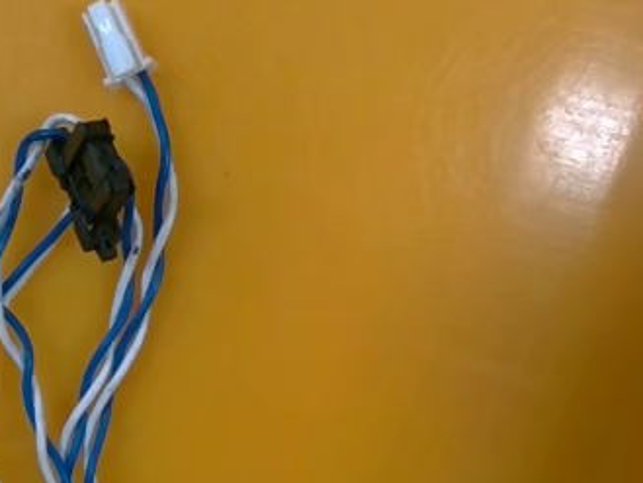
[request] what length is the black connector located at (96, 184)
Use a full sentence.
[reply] Lengthwise, the black connector located at (96, 184) comes in at around 1.3 cm.
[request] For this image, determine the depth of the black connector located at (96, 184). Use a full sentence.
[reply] The camera depth at the black connector located at (96, 184) is 8.3 cm.
